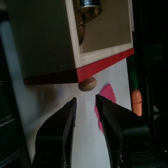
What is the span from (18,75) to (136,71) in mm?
465

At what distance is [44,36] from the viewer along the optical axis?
83 mm

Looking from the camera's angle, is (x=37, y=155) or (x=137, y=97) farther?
(x=137, y=97)

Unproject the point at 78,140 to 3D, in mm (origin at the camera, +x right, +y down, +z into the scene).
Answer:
(-10, 77, 185)

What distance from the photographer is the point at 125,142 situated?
0.071 m

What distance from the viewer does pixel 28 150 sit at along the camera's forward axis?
12.4 cm

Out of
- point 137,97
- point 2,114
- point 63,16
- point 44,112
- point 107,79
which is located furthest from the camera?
point 137,97

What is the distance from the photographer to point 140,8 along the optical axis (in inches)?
21.96

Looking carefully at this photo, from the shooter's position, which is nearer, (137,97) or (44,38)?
(44,38)

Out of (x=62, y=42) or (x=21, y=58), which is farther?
(x=21, y=58)

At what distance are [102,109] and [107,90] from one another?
0.156 metres

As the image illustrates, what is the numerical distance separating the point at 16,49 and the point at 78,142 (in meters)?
0.145

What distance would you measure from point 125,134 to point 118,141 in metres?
0.039

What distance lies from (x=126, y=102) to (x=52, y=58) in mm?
329

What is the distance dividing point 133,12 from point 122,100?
13.20 inches

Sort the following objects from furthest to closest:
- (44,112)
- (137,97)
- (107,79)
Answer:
(137,97)
(107,79)
(44,112)

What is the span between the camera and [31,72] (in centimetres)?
10.7

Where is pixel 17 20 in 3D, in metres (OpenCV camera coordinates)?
(-0.069, -0.050, 0.104)

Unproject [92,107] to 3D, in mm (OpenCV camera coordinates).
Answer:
(19, 37, 220)

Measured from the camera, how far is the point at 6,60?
4.36 inches

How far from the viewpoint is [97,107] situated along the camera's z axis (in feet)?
0.454

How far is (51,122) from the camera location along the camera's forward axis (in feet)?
0.274

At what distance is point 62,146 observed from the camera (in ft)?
0.230
